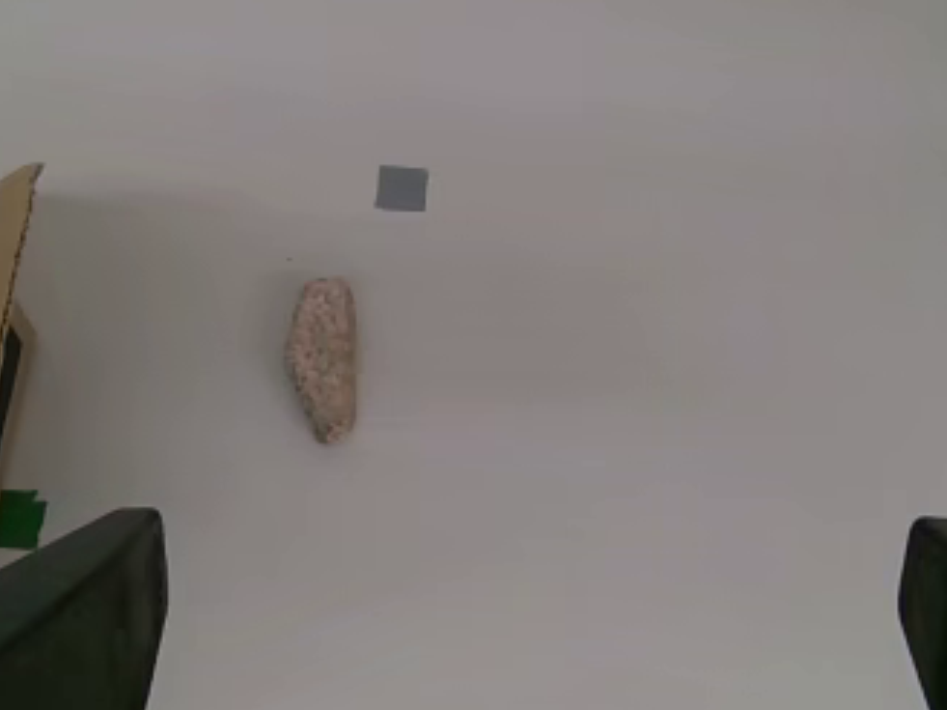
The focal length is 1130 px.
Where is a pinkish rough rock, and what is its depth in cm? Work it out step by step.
Pixel: (320, 349)
Edge pixels: (322, 279), (322, 441)
Apparent span = 441 - 279 = 162 px
Actual span: about 7.0 cm
Depth = focal length * actual span / apparent span = 1130 * 7.0 / 162 = 48.8 cm
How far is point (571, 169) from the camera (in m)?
0.570
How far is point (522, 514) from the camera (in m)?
0.491
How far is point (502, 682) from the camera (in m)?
0.460
